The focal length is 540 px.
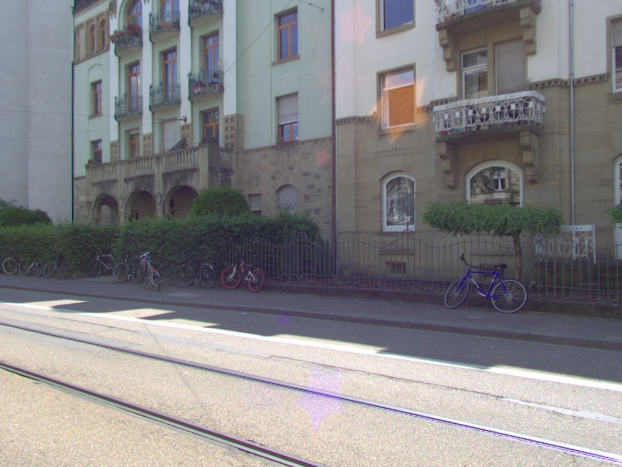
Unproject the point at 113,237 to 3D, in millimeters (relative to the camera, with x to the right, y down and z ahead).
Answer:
(-8220, 144, 22182)

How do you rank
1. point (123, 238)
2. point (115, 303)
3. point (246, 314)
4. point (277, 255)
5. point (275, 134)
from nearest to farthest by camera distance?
point (246, 314) < point (115, 303) < point (277, 255) < point (123, 238) < point (275, 134)

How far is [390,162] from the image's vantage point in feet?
63.0

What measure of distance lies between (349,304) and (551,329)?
14.2 feet

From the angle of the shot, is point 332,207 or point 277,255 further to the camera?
point 332,207

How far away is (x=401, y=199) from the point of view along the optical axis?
64.6ft

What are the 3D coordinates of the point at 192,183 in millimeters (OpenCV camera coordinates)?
(-5046, -2074, 22691)

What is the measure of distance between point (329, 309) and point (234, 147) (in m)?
13.5

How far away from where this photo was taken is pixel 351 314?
10.4 m

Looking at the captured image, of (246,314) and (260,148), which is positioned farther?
(260,148)

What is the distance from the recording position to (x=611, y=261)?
14.4 m

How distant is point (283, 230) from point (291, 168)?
4.86 metres

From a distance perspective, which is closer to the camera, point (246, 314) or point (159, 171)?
point (246, 314)

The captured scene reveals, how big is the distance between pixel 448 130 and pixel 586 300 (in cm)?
793

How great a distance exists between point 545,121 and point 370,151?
612 centimetres

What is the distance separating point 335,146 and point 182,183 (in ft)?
22.8

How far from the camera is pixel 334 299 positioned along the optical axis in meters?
12.8

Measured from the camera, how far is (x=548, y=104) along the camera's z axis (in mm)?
15609

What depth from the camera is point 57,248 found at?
71.0 feet

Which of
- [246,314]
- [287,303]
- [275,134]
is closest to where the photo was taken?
[246,314]

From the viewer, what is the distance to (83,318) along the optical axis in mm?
10526

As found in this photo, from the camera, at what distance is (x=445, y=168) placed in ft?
55.6

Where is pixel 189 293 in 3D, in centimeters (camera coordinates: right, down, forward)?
(-337, 162, 1481)
